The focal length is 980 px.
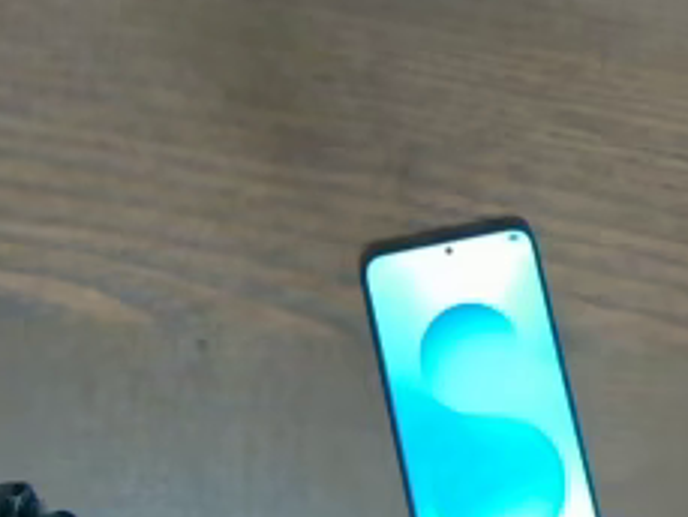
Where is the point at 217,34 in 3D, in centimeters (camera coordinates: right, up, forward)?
(-5.1, 9.5, 42.2)

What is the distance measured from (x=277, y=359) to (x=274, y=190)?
0.069m

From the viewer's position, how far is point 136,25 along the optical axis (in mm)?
420

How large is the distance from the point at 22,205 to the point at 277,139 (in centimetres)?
10.1

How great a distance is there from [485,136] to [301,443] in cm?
15.1

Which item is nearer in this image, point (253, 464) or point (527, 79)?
point (253, 464)

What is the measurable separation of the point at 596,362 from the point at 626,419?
28mm

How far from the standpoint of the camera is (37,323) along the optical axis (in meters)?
0.398

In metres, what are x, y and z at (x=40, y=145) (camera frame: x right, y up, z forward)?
(-0.117, 0.045, 0.409)

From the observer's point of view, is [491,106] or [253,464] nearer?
[253,464]

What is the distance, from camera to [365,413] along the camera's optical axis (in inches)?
15.84

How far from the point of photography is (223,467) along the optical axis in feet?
1.295

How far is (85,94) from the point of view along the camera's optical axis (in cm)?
41.4

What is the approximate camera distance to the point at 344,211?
0.415 metres

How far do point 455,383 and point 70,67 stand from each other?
0.660ft

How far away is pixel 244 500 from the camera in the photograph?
39.4 centimetres

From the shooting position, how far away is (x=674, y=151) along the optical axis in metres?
0.432

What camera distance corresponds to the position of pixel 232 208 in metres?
0.411

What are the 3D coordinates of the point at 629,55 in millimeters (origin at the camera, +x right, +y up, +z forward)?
(133, 95, 437)

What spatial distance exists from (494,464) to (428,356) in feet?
0.167
